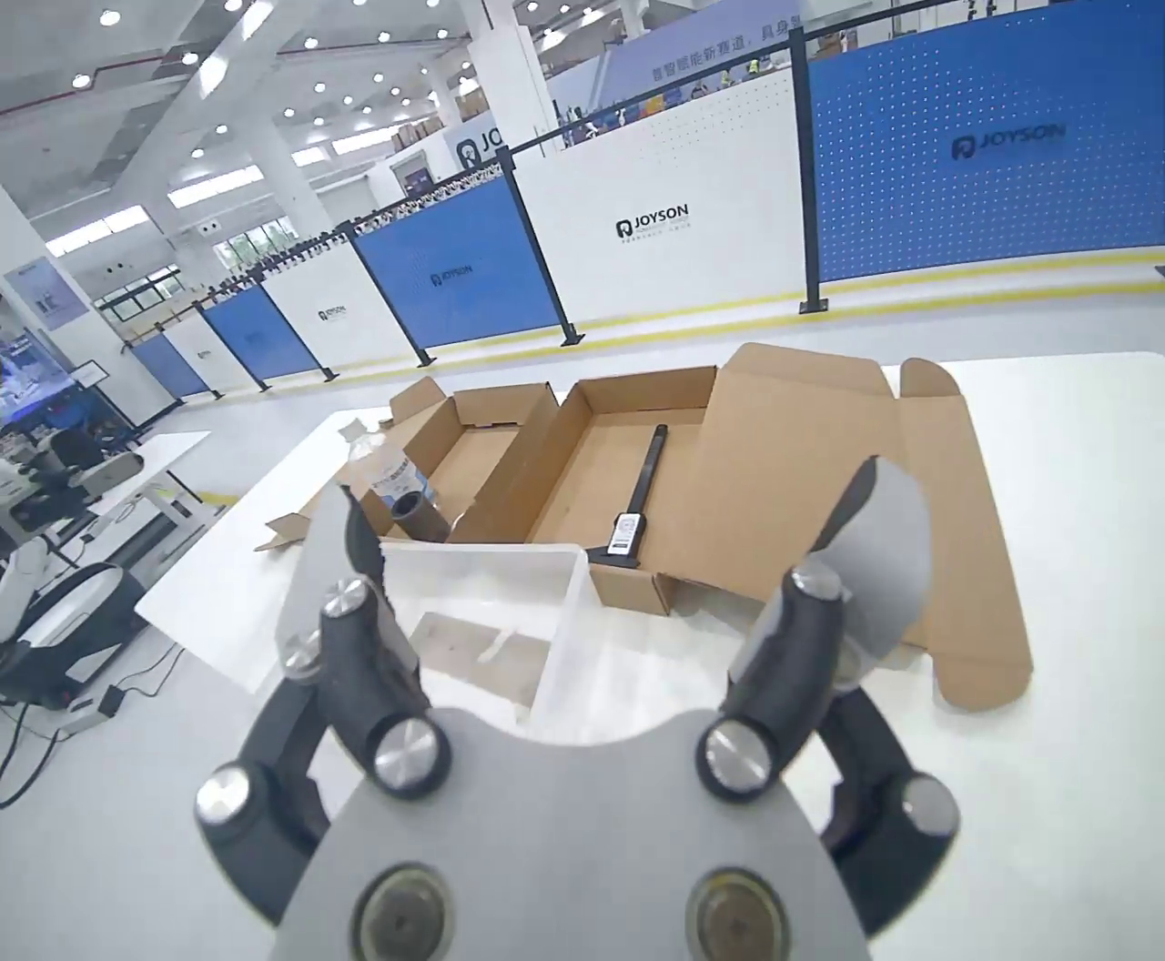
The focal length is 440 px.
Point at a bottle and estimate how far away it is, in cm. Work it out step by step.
Pixel: (378, 461)
Endpoints: (370, 488), (401, 450)
Size in the image = sqrt((401 - 370)^2 + (488 - 450)^2) = 49 px
Physical size: about 6.6 cm
Distance from the camera = focal length * physical size / size in the image = 440 * 6.6 / 49 = 59.3 cm
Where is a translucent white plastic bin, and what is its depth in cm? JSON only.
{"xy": [523, 589], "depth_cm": 45.8}
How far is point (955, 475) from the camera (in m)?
0.398
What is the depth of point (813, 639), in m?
0.073
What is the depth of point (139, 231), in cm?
521.4
